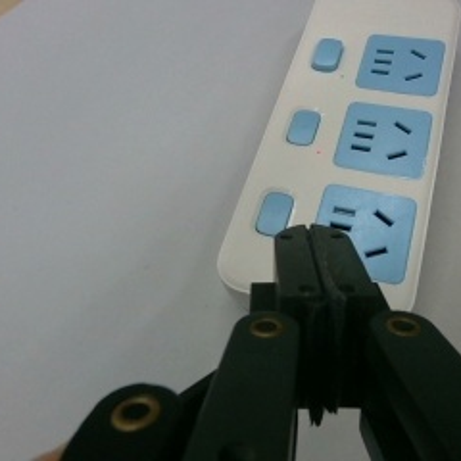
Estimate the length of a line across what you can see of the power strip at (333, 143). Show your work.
Real span ≈ 6.9 cm
Edges: (266, 132), (437, 161)
Span in pixels = √((437 - 266)² + (161 - 132)²) = 173 px
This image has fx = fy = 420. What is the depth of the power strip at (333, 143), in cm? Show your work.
Distance = focal length × real span / span in pixels = 420 × 6.9 / 173 = 16.8 cm
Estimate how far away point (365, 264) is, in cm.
14.5
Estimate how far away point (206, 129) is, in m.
0.220
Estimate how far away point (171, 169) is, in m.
0.211
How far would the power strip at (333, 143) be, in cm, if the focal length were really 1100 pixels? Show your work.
Distance = focal length × real span / span in pixels = 1100 × 6.9 / 173 = 43.9 cm
